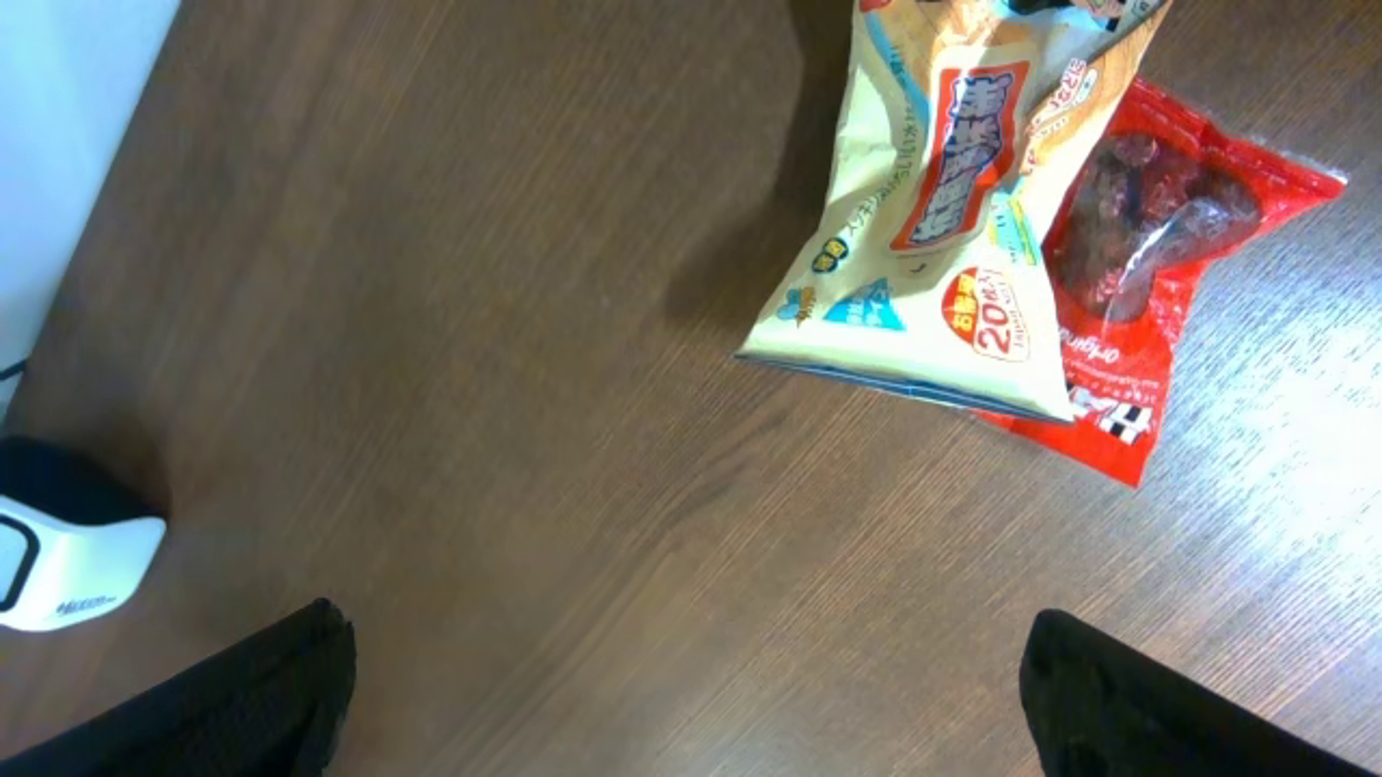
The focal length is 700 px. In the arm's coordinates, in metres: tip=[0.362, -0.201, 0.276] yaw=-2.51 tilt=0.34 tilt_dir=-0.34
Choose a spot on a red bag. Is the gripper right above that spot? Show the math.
Red bag: pixel (1158, 238)
Spot straight below the gripper: (792, 374)
Offset right in the image ≈ 0.148 m
Offset up in the image ≈ 0.067 m
Image right, in the arm's axes = (cos(yaw), sin(yaw)) = (cos(-2.51), sin(-2.51)) = (-0.807, -0.590)
Image up, in the arm's axes = (-sin(yaw), cos(yaw)) = (0.590, -0.807)
Move = offset right * image right + offset up * image up = 0.148 * (-0.807, -0.590) + 0.067 * (0.590, -0.807) = (-0.080, -0.141) m
Goal = tip + move = (0.362, -0.201) + (-0.080, -0.141) = (0.282, -0.342) m
Length of the move = sqrt((-0.080)^2 + (-0.141)^2) = 0.162 m
Lined up (within 0.02 m)? 0.162 >= 0.02, so no
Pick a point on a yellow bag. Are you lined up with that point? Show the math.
Yellow bag: pixel (974, 216)
Spot straight below the gripper: (792, 374)
Offset right in the image ≈ 0.071 m
Offset up in the image ≈ 0.073 m
Image right, in the arm's axes = (cos(yaw), sin(yaw)) = (cos(-2.51), sin(-2.51)) = (-0.807, -0.590)
Image up, in the arm's axes = (-sin(yaw), cos(yaw)) = (0.590, -0.807)
Move = offset right * image right + offset up * image up = 0.071 * (-0.807, -0.590) + 0.073 * (0.590, -0.807) = (-0.014, -0.101) m
Goal = tip + move = (0.362, -0.201) + (-0.014, -0.101) = (0.348, -0.302) m
Length of the move = sqrt((-0.014)^2 + (-0.101)^2) = 0.102 m
Lined up (within 0.02 m)? 0.102 >= 0.02, so no
